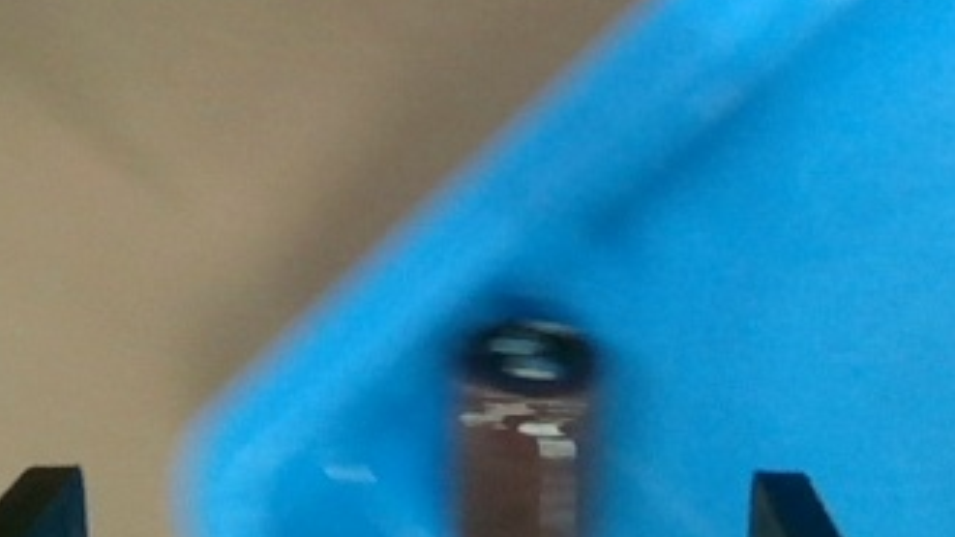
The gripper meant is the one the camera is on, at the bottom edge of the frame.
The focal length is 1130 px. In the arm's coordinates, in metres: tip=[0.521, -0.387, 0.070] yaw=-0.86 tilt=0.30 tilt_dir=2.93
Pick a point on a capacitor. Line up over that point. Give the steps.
Capacitor: at (523, 489)
Spot straight below the gripper: (476, 411)
Gap right in the image ~ 0.009 m
Gap up in the image ~ -0.014 m
Image right, in the arm's axes = (cos(yaw), sin(yaw)) = (cos(-0.86), sin(-0.86)) = (0.652, -0.758)
Image up, in the arm's axes = (-sin(yaw), cos(yaw)) = (0.758, 0.652)
Move = gap right * image right + gap up * image up = 0.009 * (0.652, -0.758) + (-0.014) * (0.758, 0.652) = (-0.005, -0.016) m
Goal = tip + move = (0.521, -0.387) + (-0.005, -0.016) = (0.516, -0.403) m
Distance to move = sqrt((-0.005)**2 + (-0.016)**2) = 0.017 m
Already lined up (within 0.02 m)? 0.017 < 0.02, so yes
